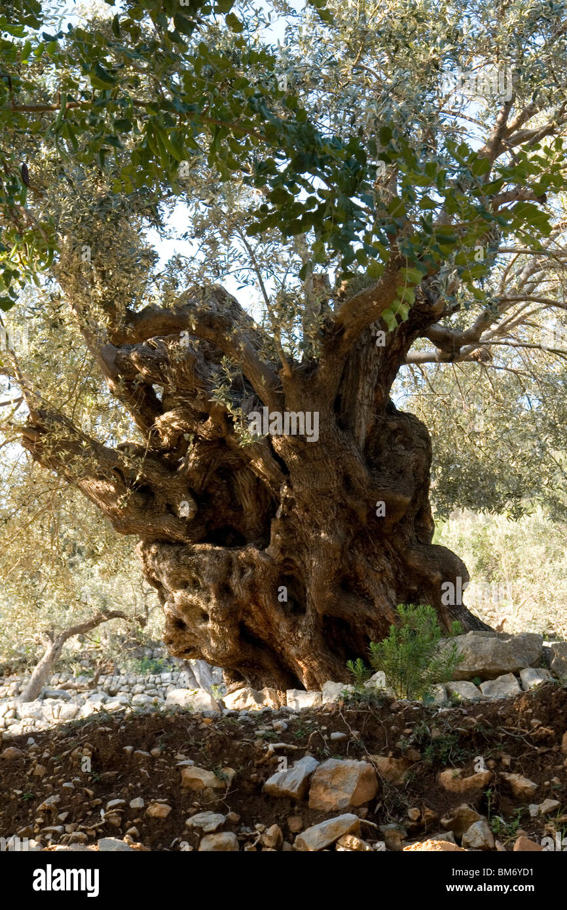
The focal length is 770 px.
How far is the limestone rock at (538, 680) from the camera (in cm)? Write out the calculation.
Endpoints: (520, 683), (550, 673)
Real size: about 26.2 cm
Apparent size = sqrt((550 - 520)^2 + (683 - 673)^2) = 32 px
Distance from the camera = focal length * real size / apparent size = 770 * 26.2 / 32 = 630.4 cm
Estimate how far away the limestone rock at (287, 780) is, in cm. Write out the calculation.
Endpoints: (308, 756), (290, 798)
Real size: about 23.3 cm
Apparent size = sqrt((308 - 290)^2 + (798 - 756)^2) = 46 px
Distance from the camera = focal length * real size / apparent size = 770 * 23.3 / 46 = 390.0 cm
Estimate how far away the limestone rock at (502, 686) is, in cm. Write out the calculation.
Endpoints: (482, 695), (518, 682)
Real size: about 31.6 cm
Apparent size = sqrt((518 - 482)^2 + (695 - 682)^2) = 38 px
Distance from the camera = focal length * real size / apparent size = 770 * 31.6 / 38 = 640.3 cm
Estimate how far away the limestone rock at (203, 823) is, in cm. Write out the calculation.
Endpoints: (188, 818), (222, 826)
Real size: about 17.1 cm
Apparent size = sqrt((222 - 188)^2 + (826 - 818)^2) = 35 px
Distance from the camera = focal length * real size / apparent size = 770 * 17.1 / 35 = 376.2 cm
